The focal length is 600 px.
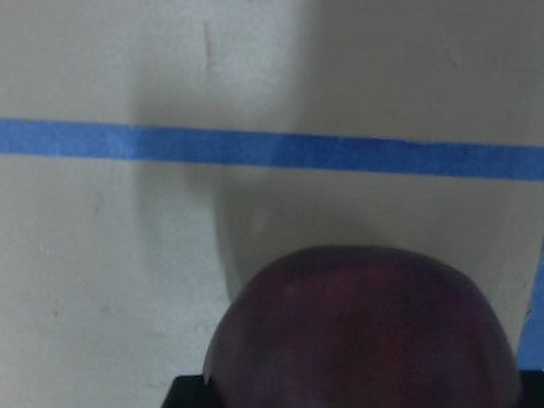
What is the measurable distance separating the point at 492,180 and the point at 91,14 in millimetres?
113

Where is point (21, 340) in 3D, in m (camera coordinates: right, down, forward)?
(-0.077, 0.042, 0.193)

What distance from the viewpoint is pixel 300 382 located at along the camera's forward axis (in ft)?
0.416

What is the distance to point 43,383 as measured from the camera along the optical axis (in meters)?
0.200

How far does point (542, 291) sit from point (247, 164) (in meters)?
0.096

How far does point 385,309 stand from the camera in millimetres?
134

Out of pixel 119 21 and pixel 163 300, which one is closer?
pixel 119 21

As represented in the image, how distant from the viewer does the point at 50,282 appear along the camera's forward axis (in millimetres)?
183

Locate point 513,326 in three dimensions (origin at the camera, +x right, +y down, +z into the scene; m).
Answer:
(0.074, 0.038, 0.184)

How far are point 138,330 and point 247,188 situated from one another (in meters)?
0.059

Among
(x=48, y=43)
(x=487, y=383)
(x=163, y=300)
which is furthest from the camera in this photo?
(x=163, y=300)

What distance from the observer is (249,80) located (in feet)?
0.505

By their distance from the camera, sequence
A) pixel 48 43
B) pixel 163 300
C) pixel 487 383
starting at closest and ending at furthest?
pixel 487 383 < pixel 48 43 < pixel 163 300

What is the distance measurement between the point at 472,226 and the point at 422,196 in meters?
0.018

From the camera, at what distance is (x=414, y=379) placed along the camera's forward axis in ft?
0.409

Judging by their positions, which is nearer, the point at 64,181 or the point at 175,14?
the point at 175,14

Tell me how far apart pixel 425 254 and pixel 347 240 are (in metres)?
0.023

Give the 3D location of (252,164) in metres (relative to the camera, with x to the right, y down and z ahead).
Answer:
(-0.005, -0.011, 0.164)

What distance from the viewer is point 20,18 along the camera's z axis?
150 millimetres

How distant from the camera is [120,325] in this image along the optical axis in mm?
189

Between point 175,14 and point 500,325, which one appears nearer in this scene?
point 175,14

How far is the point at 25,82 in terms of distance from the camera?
0.516ft
